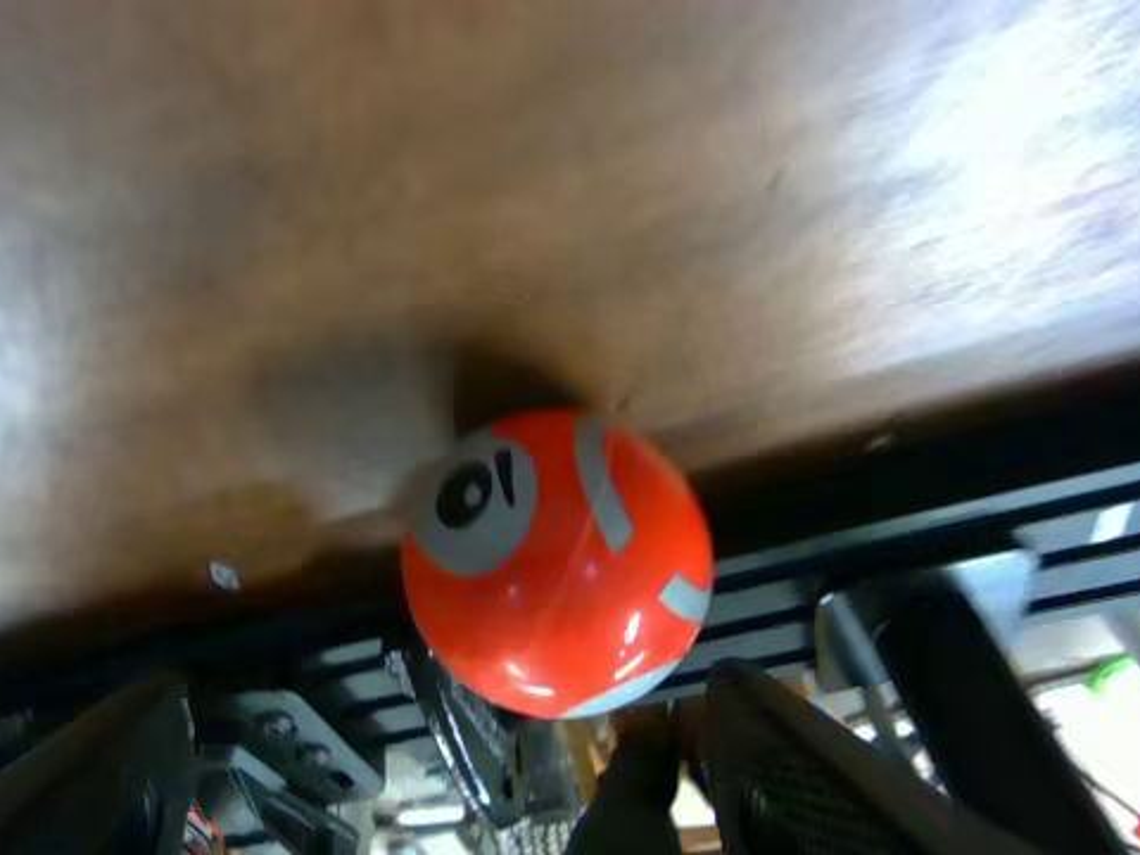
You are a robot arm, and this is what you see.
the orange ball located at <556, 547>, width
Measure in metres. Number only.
0.053

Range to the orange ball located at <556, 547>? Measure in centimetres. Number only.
12.4

